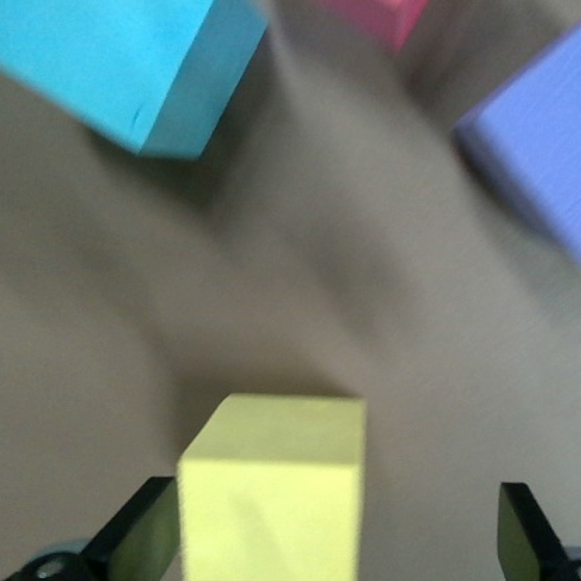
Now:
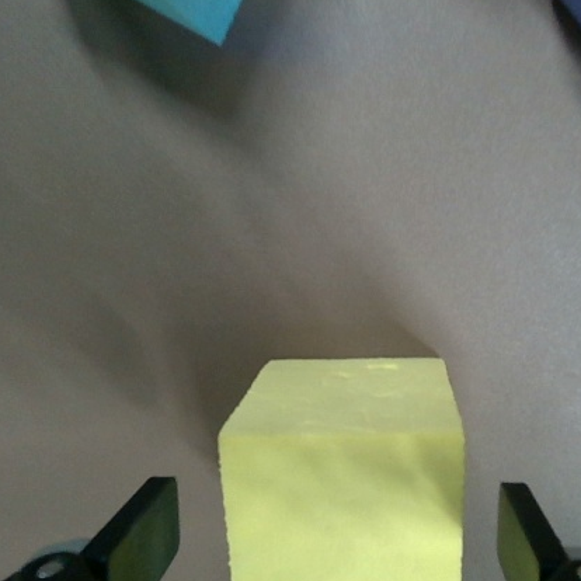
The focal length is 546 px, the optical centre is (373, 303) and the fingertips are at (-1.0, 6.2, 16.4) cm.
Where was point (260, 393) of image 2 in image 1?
[216, 424]
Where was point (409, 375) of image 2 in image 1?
[331, 415]
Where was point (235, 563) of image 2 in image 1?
[188, 552]
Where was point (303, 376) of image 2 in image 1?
[252, 410]
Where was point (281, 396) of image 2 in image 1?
[231, 427]
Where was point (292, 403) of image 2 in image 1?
[239, 434]
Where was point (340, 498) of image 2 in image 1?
[268, 508]
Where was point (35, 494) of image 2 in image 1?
[37, 492]
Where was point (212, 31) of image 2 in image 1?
[192, 154]
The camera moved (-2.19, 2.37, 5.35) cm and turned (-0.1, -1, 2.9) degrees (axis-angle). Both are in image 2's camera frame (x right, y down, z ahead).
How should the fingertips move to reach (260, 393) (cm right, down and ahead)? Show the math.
Match in image 1: (216, 424)
Lens distortion: small
With the camera's turn undone = (216, 424) rotated by (0.1, 1, -2.9) degrees = (233, 430)
Shift in y = 430 - 393 = 37 px
Pixels from centre = 430 - 303 = 127 px
Depth = (focal length * move down - pixels from centre * move ahead) / shift = (546 * 2.37 - 127 * 5.35) / 37 = (1294.02 - 679.45) / 37 = 614.57 / 37 = 16.6 cm
Right of the camera = (x - centre x) * depth / focal length = (260 - 373) * 16.6 / 546 = -3.4 cm
Down from the camera = (y - centre y) * depth / focal length = (393 - 303) * 16.6 / 546 = 2.7 cm
From the fingertips = (right, down, depth) - fingertips = (-3.4, 2.7, 16.6) - (-1.0, 6.2, 16.4) = (-2.4, -3.5, 0.2) cm
Between the fingers? no
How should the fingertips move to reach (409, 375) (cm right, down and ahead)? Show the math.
Match in image 1: (331, 415)
Lens distortion: small
With the camera's turn undone = (331, 415) rotated by (0.1, 1, -2.9) degrees = (346, 416)
Shift in x = 346 - 409 = -63 px
Pixels from centre = 346 - 373 = -27 px
Depth = (focal length * move right - pixels from centre * move ahead) / shift = (546 * (-2.19) - (-27) * 5.35) / (-63) = (-1195.74 - (-144.45)) / (-63) = -1051.29 / (-63) = 16.7 cm
Right of the camera = (x - centre x) * depth / focal length = (409 - 373) * 16.7 / 546 = 1.1 cm
Down from the camera = (y - centre y) * depth / focal length = (375 - 303) * 16.7 / 546 = 2.2 cm
From the fingertips = (right, down, depth) - fingertips = (1.1, 2.2, 16.7) - (-1.0, 6.2, 16.4) = (2.1, -4.0, 0.3) cm
Between the fingers? no
